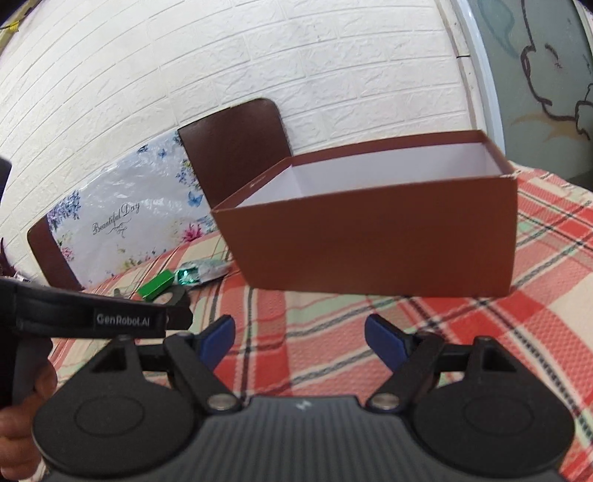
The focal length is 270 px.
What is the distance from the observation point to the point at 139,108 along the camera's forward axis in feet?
1.535

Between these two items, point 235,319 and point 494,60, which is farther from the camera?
point 494,60

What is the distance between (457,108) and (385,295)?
0.590 m

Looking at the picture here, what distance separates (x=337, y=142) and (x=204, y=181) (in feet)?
0.968

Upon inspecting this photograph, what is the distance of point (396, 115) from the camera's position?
541mm

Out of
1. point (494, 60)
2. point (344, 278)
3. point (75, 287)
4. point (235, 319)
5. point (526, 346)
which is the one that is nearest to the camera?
point (526, 346)

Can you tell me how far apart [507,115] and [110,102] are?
39.72 inches

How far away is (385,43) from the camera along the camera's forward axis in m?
0.465

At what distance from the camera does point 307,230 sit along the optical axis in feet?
0.750

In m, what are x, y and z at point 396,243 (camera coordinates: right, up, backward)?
(0.069, 0.009, -0.198)

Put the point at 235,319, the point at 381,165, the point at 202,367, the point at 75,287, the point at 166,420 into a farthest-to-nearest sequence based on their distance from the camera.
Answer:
the point at 75,287, the point at 381,165, the point at 235,319, the point at 202,367, the point at 166,420

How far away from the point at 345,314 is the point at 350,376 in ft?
0.219

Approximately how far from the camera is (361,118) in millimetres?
540

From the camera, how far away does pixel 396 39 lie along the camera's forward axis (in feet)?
1.510

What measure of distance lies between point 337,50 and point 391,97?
0.162 m

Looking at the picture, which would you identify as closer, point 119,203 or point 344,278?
point 344,278

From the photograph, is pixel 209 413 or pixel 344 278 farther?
pixel 344 278

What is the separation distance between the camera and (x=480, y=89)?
1.620 feet

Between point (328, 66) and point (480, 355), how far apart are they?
0.597 meters

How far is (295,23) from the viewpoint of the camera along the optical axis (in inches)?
17.05

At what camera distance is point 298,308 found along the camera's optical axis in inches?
10.26

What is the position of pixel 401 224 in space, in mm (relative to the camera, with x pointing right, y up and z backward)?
(70, 21, -187)

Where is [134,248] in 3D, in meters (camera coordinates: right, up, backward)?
(-0.410, 0.014, -0.576)
